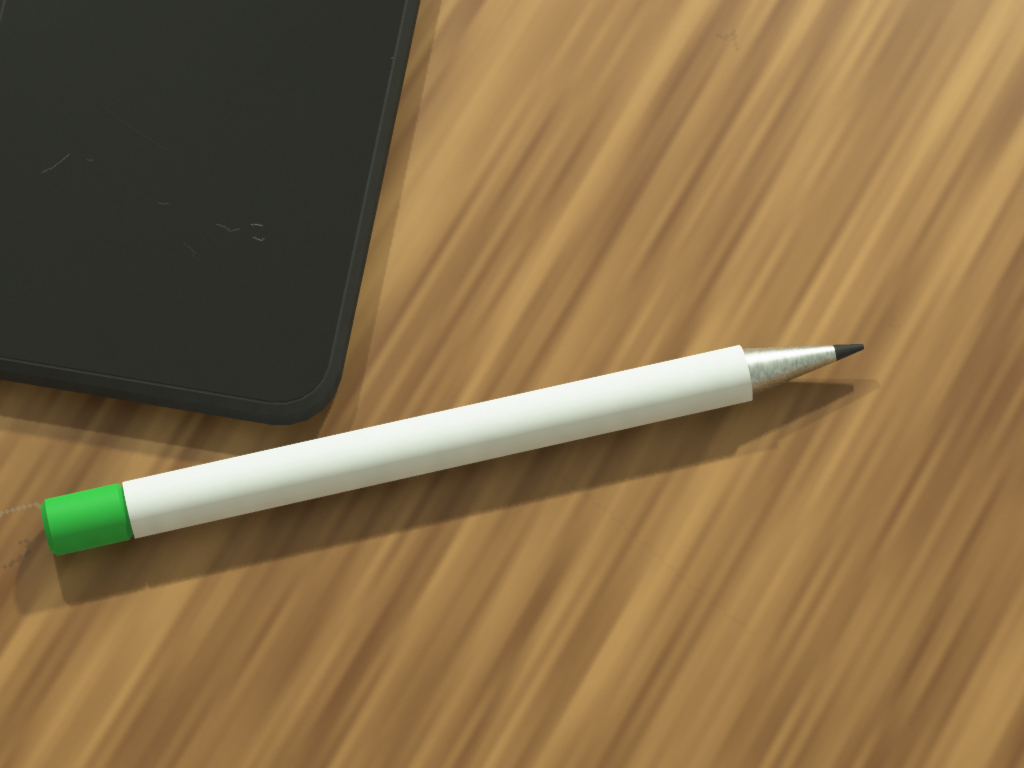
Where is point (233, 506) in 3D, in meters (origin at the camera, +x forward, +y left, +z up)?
(0.590, 0.048, -0.021)

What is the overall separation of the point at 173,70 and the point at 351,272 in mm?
52

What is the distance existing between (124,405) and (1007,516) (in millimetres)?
157

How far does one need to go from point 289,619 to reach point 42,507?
0.047m

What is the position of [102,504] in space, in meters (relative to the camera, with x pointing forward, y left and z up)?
(0.587, 0.071, -0.021)

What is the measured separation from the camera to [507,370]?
23.88 inches

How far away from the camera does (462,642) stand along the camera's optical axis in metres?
0.589

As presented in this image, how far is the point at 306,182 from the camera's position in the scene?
0.611 meters

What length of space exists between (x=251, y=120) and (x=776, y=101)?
9.6 cm

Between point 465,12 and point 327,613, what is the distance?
11.9 centimetres

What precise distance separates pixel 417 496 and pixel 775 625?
0.219 ft

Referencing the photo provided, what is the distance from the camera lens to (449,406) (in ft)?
1.982

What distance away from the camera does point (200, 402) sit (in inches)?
23.52

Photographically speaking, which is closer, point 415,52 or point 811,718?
point 811,718

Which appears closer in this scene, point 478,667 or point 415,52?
point 478,667

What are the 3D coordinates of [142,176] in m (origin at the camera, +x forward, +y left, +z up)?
(0.611, 0.066, 0.037)

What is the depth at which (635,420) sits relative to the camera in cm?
59.6

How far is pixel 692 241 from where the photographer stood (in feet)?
2.018

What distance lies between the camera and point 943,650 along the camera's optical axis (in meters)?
0.588

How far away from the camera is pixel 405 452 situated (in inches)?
23.27
